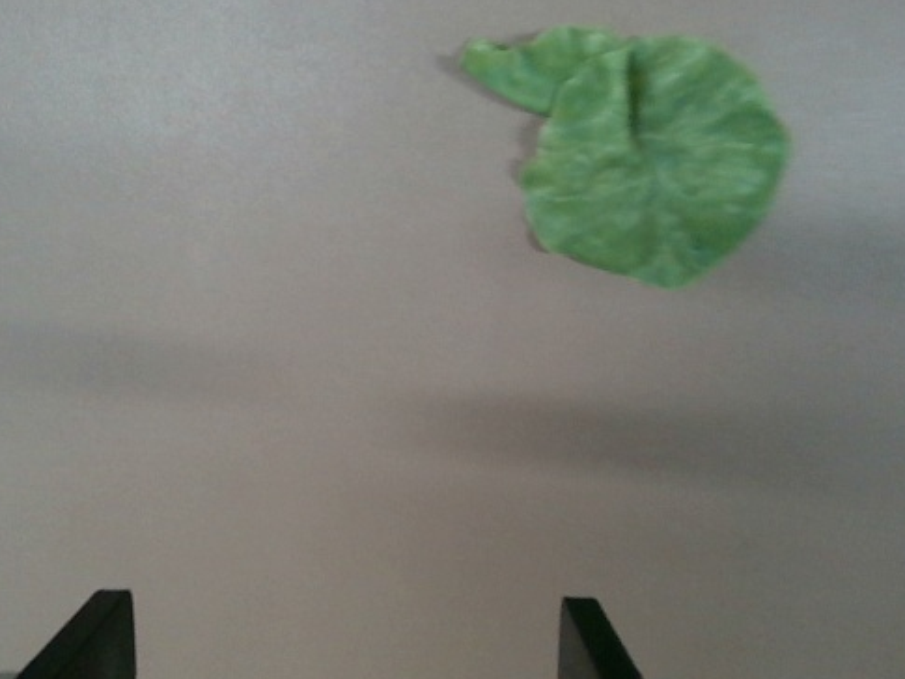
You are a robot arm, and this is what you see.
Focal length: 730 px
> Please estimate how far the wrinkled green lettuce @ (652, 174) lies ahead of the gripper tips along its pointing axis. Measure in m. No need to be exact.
0.17 m
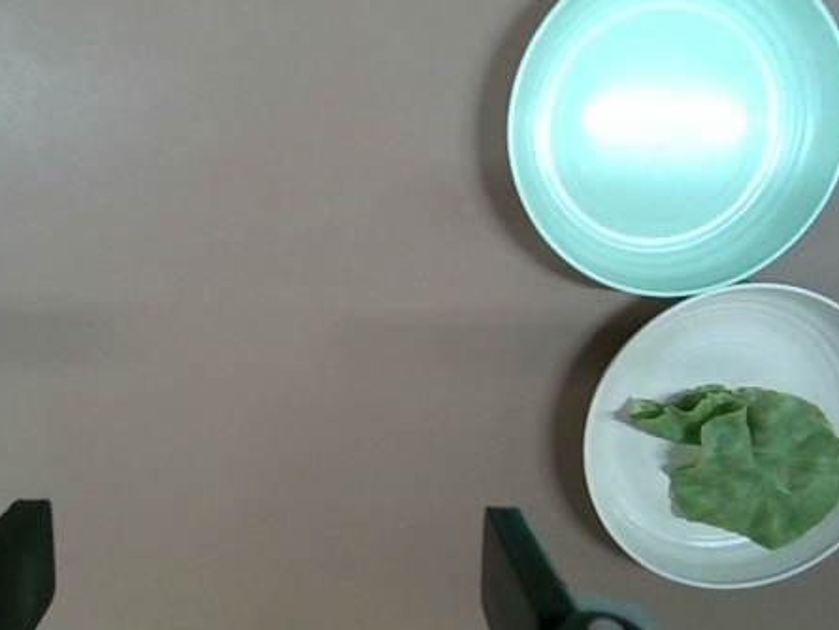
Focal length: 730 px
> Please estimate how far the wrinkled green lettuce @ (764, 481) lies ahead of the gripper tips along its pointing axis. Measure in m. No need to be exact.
0.29 m
